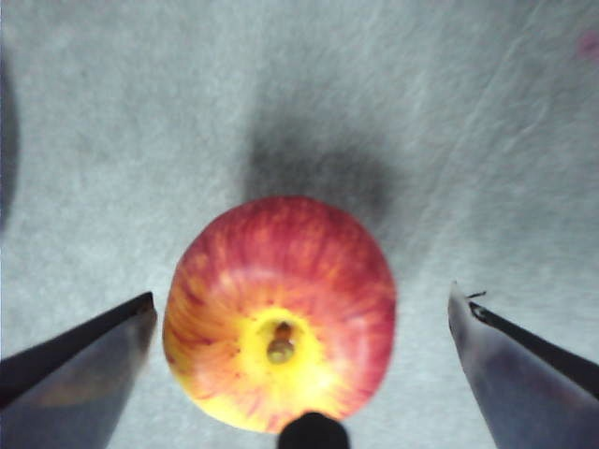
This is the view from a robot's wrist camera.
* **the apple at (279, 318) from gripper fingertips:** 2 centimetres.
